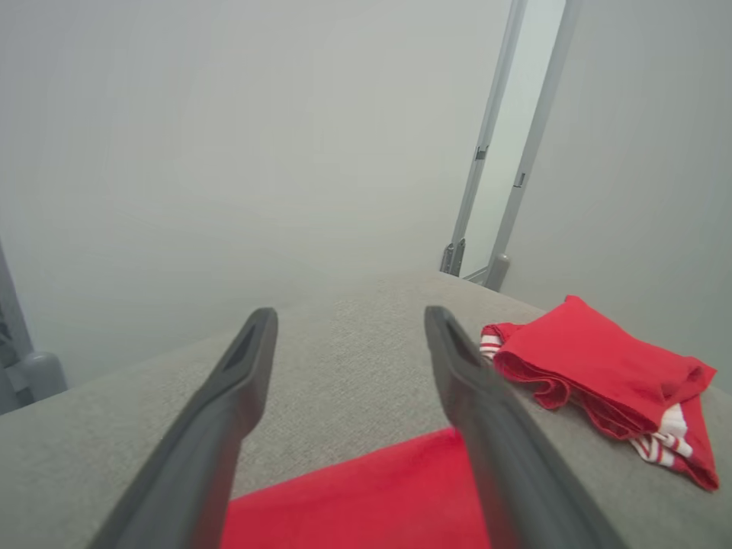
**Give the depth of the spot at x=63, y=67 relative to the camera. Use centimetres. Return JSON.**
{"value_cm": 36.9}

**Give the depth of the spot at x=436, y=325 relative to the camera. Use centimetres. Return JSON.**
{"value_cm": 9.7}

**Give the depth of the spot at x=197, y=20 relative to the camera. Use centimetres. Return JSON.**
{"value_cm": 43.8}

